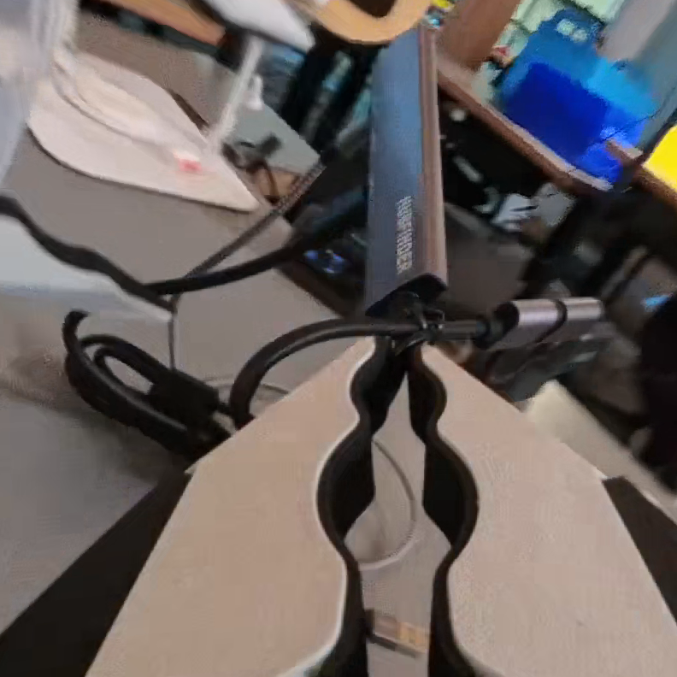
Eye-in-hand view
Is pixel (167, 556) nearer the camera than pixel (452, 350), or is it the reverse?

Pixel (167, 556)

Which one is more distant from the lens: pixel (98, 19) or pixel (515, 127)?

Pixel (515, 127)

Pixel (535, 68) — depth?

Approx. 73.5 inches

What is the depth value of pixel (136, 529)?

Approx. 3.5 inches

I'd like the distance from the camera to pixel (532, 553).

Approx. 3.1 inches

